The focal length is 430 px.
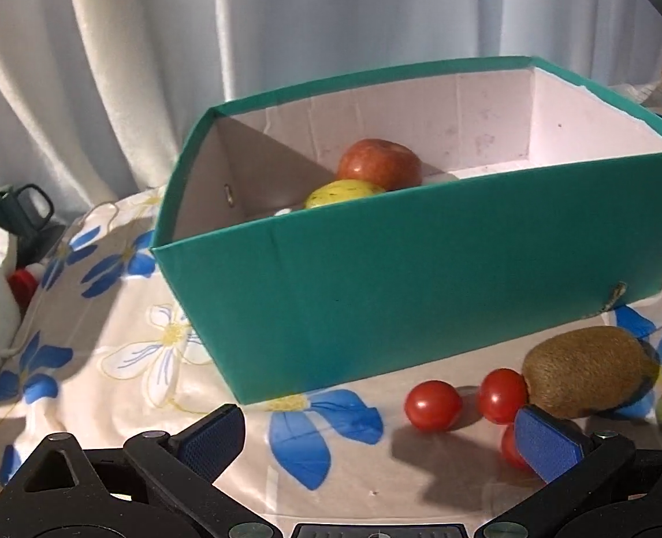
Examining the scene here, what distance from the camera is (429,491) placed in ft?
0.562

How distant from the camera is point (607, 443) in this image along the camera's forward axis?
0.078 meters

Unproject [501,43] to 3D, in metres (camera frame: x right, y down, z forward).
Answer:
(0.207, -0.294, 0.468)

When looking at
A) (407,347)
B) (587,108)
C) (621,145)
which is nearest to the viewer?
(407,347)

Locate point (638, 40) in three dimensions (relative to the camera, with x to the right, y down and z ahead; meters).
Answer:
(0.444, -0.360, 0.460)

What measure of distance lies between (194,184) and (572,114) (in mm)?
286

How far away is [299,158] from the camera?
359mm

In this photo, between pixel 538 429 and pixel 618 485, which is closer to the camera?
pixel 618 485

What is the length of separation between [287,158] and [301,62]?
0.503ft

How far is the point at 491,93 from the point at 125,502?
0.382 metres

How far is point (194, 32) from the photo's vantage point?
385 mm

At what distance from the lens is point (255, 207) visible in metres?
0.381

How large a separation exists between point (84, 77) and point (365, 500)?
50.1 centimetres

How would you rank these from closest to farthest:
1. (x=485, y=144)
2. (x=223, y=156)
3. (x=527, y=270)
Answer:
(x=527, y=270)
(x=223, y=156)
(x=485, y=144)

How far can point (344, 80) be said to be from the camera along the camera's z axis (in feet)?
1.058

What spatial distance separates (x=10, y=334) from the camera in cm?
32.7

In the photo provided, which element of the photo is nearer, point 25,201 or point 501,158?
point 501,158

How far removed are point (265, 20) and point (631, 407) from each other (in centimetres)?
45.0

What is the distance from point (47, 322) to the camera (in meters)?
0.331

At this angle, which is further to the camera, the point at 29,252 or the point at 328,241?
the point at 29,252

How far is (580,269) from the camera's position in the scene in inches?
7.78

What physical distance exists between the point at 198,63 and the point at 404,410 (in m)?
0.398

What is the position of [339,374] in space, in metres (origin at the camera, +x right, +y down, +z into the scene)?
(0.004, 0.055, 0.222)
